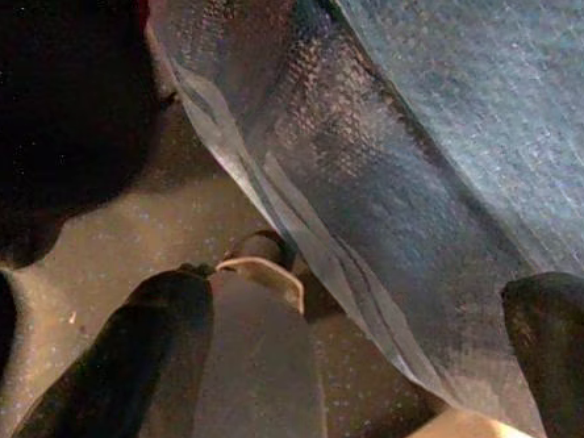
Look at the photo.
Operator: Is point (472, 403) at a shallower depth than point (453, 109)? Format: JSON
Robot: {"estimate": false}
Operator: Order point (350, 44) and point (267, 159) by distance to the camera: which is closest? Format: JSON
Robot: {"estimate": "point (350, 44)"}
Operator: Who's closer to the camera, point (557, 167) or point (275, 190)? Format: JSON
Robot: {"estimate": "point (557, 167)"}
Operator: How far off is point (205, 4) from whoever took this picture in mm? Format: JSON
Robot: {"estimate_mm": 218}
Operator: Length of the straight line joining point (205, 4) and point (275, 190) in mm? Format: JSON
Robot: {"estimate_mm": 96}
